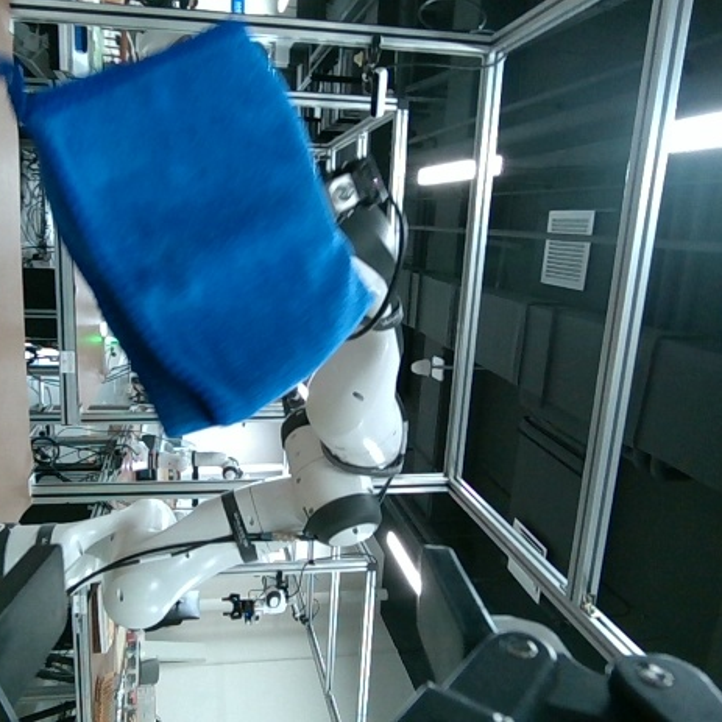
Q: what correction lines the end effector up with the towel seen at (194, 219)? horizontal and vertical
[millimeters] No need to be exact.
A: 26 left, 111 up
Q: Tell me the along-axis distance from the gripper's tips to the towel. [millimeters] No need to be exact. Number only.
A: 97
